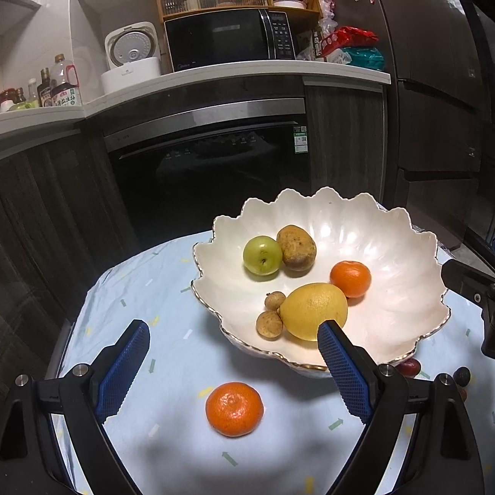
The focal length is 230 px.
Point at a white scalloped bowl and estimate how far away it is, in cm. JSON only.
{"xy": [399, 267], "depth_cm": 24.3}
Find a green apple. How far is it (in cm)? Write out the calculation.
Location: (262, 254)
Opposite edges: (262, 235), (262, 276)
Size in pixels = 276 - 235 = 41 px
Real size ≈ 4.8 cm
Depth = focal length · real size / size in pixels = 230 · 4.8 / 41 = 26.9 cm
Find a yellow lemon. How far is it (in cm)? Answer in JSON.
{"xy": [313, 310], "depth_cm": 18.2}
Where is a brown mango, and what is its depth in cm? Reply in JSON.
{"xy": [296, 248], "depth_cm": 27.7}
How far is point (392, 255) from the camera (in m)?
0.26
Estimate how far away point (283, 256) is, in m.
0.28
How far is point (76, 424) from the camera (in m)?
0.04
